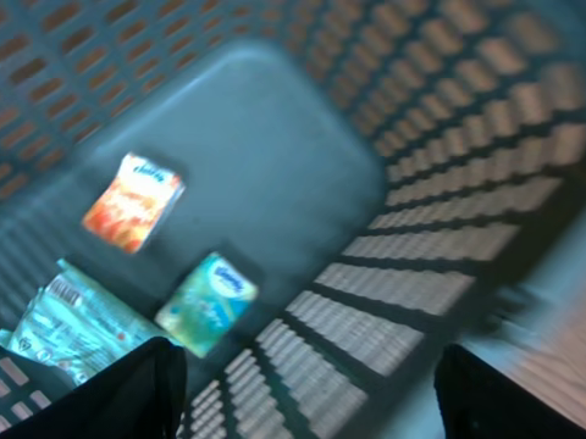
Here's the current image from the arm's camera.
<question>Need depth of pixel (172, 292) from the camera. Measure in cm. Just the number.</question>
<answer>36.2</answer>
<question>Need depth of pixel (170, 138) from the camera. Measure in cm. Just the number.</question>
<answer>38.1</answer>
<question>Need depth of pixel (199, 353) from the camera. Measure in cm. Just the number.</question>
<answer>33.2</answer>
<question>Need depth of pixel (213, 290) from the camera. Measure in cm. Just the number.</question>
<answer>34.0</answer>
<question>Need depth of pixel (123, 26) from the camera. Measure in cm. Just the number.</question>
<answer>28.2</answer>
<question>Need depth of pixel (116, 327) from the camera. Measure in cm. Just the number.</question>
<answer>32.6</answer>
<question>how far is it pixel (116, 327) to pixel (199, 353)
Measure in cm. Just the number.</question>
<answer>7.0</answer>
